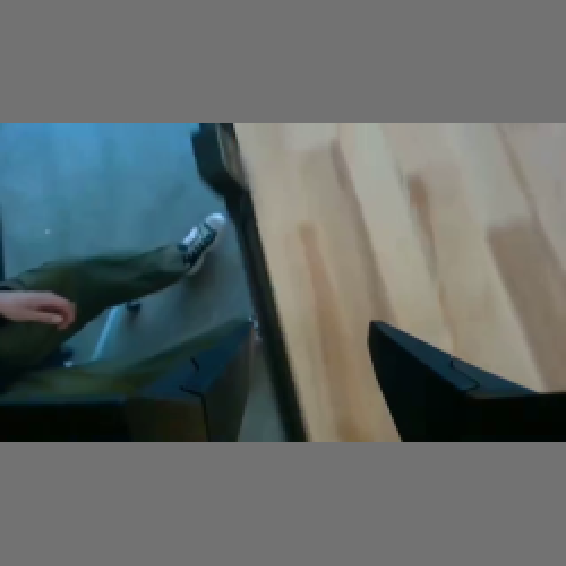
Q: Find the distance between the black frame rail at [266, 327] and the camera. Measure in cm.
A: Depth: 25.7 centimeters.
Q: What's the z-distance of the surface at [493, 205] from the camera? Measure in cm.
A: Estimated at 23.3 centimeters.
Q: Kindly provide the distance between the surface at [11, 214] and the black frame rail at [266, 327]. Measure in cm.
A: About 175.1 centimeters, straight-line.
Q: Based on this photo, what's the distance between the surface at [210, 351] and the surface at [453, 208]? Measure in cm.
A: Somewhere around 24.1 centimeters.
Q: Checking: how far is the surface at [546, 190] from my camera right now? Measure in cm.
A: Depth: 22.6 centimeters.
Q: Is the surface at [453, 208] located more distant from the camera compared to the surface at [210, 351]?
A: yes
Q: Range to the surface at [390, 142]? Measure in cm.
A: Its depth is about 25.6 centimeters.
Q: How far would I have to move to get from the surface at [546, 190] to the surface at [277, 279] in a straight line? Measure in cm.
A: Straight line: 22.9 centimeters.
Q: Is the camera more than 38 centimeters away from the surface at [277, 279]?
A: no
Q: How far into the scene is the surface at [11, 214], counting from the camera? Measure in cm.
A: 136.6 centimeters, roughly.
